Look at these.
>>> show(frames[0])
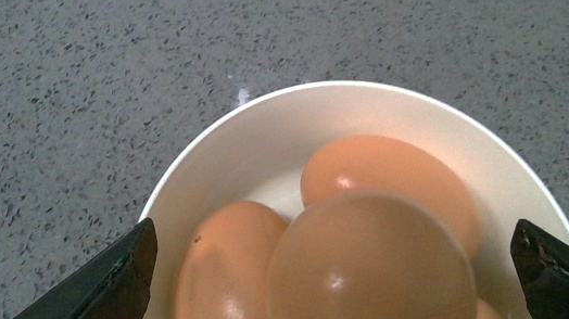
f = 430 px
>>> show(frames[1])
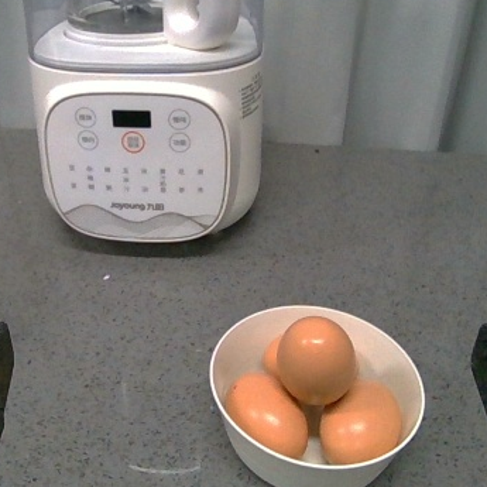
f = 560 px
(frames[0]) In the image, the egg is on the right.
